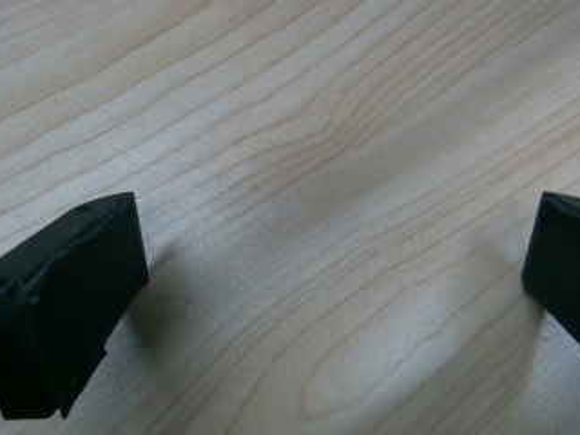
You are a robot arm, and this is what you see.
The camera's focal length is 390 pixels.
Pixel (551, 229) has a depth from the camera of 0.08 metres.
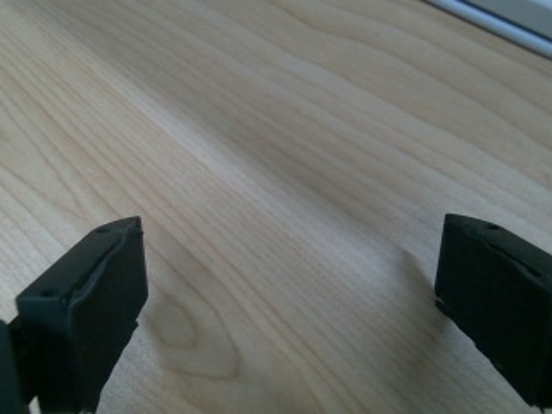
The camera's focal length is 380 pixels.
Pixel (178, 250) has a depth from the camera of 0.11 metres.
